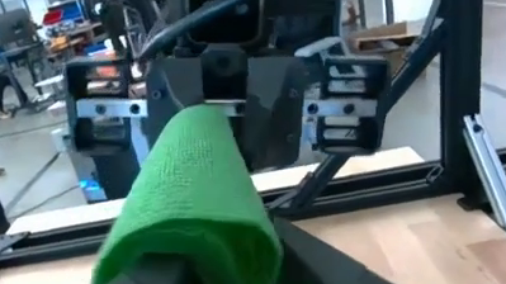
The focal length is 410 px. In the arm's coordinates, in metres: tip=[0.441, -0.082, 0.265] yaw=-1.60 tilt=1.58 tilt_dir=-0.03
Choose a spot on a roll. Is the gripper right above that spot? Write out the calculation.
Roll: at (193, 208)
Spot straight below the gripper: (233, 237)
Error right in the picture ≈ -0.006 m
Error up in the picture ≈ -0.019 m, after correcting for the viewing angle (in raw pixels, the point is above the landing spot)
Picture right, in the arm's axes = (cos(yaw), sin(yaw)) = (cos(-1.60), sin(-1.60)) = (-0.029, -1.000)
Picture up, in the arm's axes = (-sin(yaw), cos(yaw)) = (1.000, -0.029)
Move = error right × picture right + error up × picture up = -0.006 × (-0.029, -1.000) + (-0.019) × (1.000, -0.029) = (-0.019, 0.007) m
Target = tip + move = (0.441, -0.082) + (-0.019, 0.007) = (0.422, -0.075) m
Length of the move = √((-0.019)² + 0.007²) = 0.02025 m
Lined up (within 0.02 m)? 0.02025 ≥ 0.02, so no
